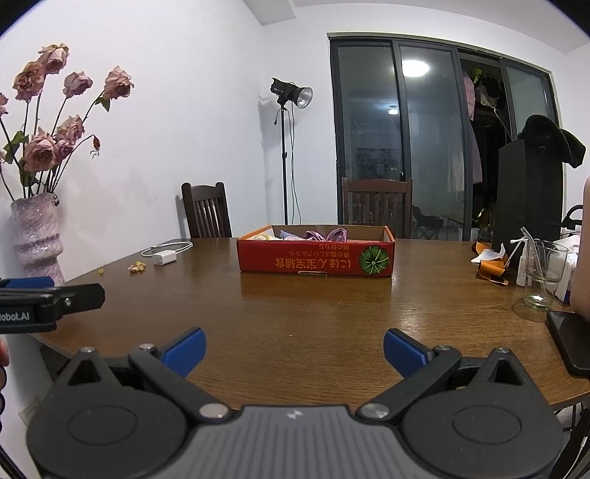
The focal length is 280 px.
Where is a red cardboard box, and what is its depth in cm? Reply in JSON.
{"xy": [367, 251], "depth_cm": 50.8}
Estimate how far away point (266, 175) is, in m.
2.181
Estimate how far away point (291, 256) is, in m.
0.550
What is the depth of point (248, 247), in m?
0.568
